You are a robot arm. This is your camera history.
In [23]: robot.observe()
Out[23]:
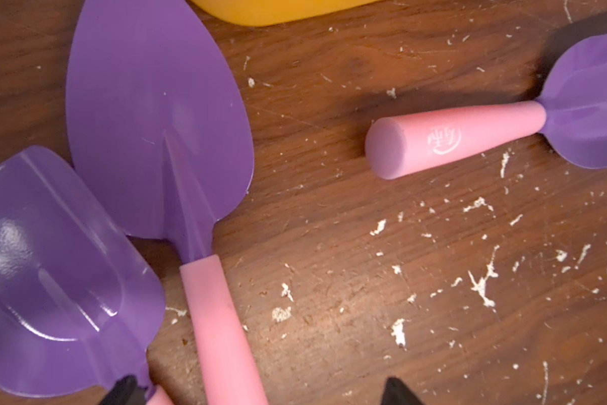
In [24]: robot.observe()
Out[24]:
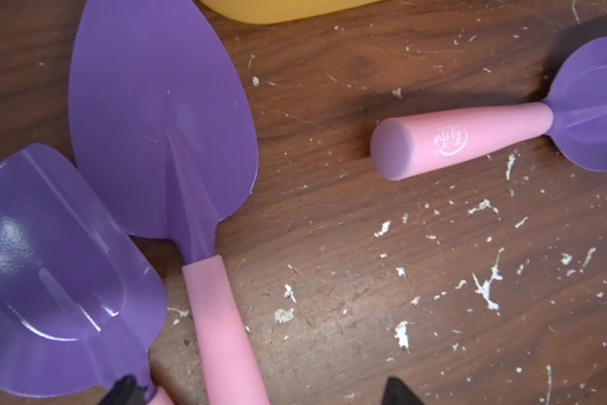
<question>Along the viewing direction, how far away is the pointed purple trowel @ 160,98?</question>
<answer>13.5 centimetres.</answer>
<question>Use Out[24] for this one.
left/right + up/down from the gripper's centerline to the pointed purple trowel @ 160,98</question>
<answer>Left: 3.9 centimetres and up: 5.7 centimetres.</answer>
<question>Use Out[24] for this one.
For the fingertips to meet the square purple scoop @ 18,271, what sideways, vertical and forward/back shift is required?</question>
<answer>Left: 8.6 centimetres, up: 0.9 centimetres and forward: 3.4 centimetres.</answer>
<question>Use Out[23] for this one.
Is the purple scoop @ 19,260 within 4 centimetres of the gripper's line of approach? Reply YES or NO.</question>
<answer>NO.</answer>
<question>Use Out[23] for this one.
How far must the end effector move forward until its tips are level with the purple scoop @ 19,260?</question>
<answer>3.7 centimetres.</answer>
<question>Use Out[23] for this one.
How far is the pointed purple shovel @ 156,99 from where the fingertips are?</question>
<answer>10.3 centimetres.</answer>
